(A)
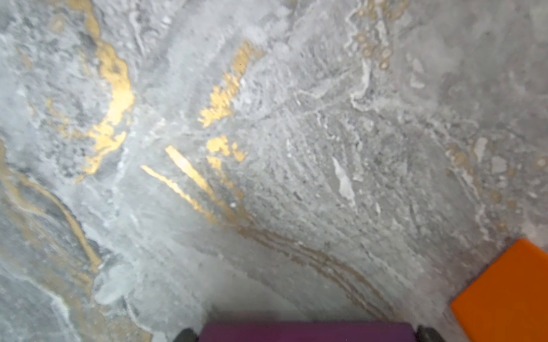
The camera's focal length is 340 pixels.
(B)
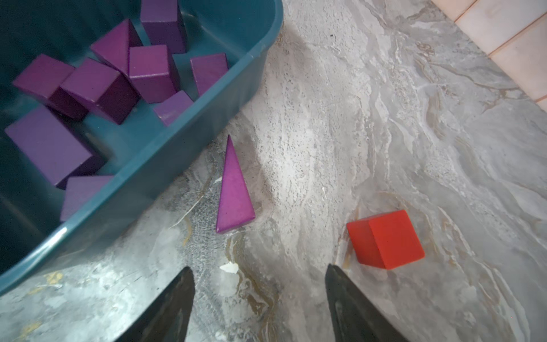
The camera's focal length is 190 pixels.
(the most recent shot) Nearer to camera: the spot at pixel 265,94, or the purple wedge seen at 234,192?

The purple wedge seen at 234,192 is nearer the lens.

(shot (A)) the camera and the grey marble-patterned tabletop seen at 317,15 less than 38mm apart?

No.

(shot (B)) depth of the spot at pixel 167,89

Looks like 159mm.

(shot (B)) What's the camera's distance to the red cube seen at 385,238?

Somewhere near 123mm.

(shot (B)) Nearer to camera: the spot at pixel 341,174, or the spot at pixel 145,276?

Closer: the spot at pixel 145,276

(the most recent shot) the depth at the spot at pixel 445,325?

Estimated at 136mm.

